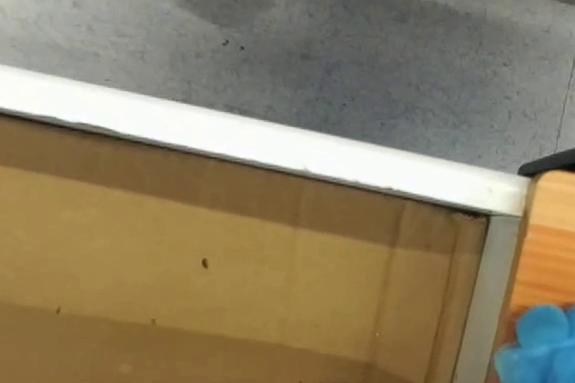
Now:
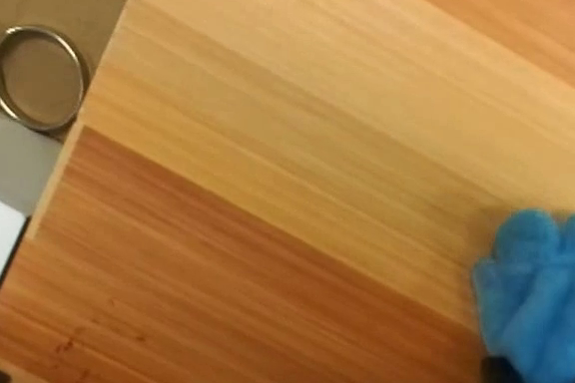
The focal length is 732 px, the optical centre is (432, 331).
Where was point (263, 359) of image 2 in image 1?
out of view
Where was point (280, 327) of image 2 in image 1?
out of view
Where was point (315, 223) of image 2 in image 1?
out of view
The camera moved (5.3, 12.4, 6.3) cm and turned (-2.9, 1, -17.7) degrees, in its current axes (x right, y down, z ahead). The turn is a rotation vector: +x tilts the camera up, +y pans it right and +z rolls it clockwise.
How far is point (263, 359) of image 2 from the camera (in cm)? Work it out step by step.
In image 1: out of view, so can't triangulate
Depth by eye: about 19.1 cm
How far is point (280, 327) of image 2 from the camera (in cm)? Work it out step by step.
In image 1: out of view, so can't triangulate
Depth by eye: about 18.9 cm
